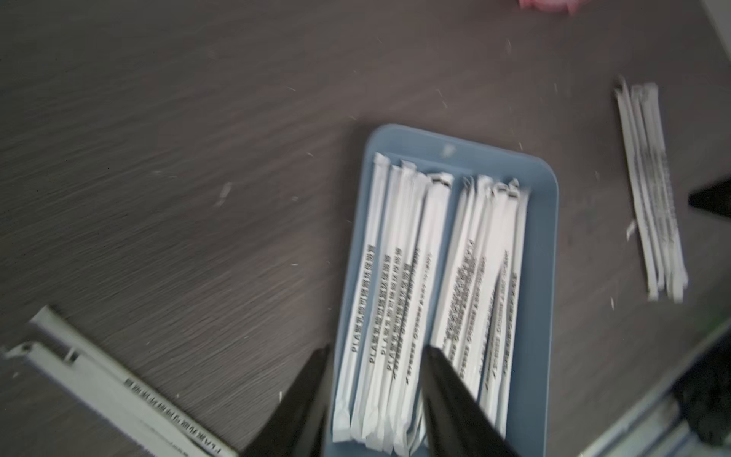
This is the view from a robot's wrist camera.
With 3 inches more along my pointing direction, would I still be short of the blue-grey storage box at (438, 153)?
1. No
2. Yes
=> 2
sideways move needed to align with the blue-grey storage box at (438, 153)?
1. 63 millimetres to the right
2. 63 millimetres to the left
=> 1
